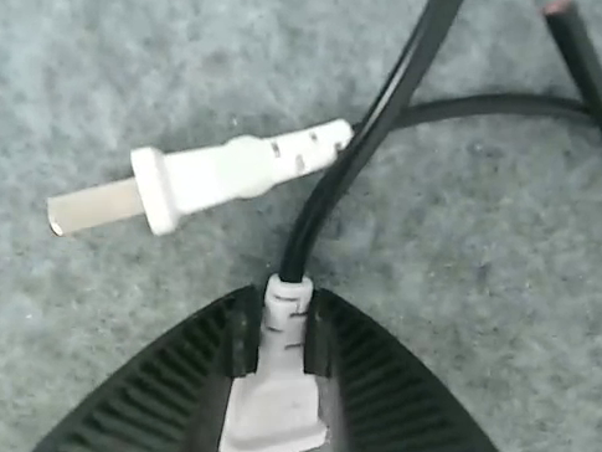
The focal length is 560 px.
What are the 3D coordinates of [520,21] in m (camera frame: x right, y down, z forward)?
(0.039, -0.037, 0.102)

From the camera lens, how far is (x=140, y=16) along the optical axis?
0.10 meters

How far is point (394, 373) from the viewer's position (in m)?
0.10

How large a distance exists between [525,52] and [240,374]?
0.08m

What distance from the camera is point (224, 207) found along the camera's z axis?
113 mm

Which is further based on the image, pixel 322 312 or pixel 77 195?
pixel 322 312

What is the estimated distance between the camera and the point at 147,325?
0.404ft

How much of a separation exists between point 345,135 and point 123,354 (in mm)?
70

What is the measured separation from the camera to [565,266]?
125mm

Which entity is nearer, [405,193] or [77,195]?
[77,195]

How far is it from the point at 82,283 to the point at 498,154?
0.292 feet

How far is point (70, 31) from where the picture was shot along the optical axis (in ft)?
0.32

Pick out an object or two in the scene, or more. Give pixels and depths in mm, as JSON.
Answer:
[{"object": "black lead", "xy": [390, 82], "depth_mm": 104}, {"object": "held plug", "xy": [272, 397], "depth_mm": 121}, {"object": "loose plug", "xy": [222, 167], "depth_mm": 94}]

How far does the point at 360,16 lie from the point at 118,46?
0.04 metres

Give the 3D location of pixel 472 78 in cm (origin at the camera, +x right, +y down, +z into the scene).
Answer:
(3.2, -2.7, 10.6)

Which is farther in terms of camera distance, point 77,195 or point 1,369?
point 1,369

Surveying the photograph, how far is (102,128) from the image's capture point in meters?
0.10

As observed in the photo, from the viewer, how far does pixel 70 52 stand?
0.323 feet
